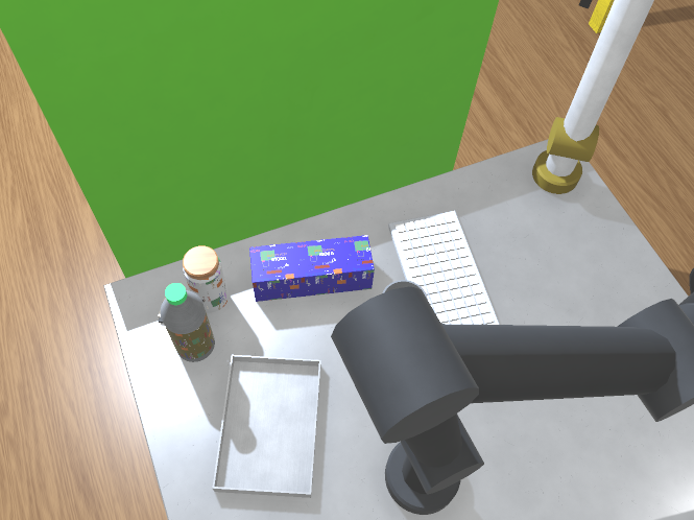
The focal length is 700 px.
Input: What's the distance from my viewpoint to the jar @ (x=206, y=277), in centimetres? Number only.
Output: 109.0
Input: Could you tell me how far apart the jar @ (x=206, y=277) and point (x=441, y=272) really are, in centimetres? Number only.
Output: 41.7
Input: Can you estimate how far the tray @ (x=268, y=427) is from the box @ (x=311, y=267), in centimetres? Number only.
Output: 26.8
